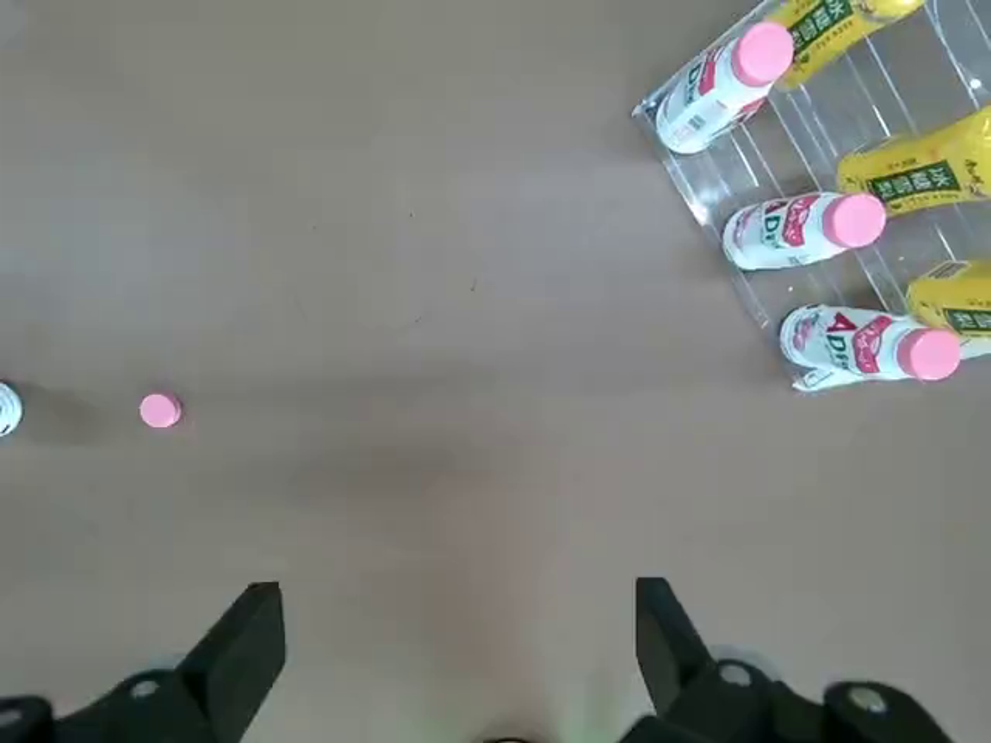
In this image, the bottle near x=723, y=85 sits on the gripper's right.
Measured from the camera, the bottle near x=723, y=85 is 0.455 m away.
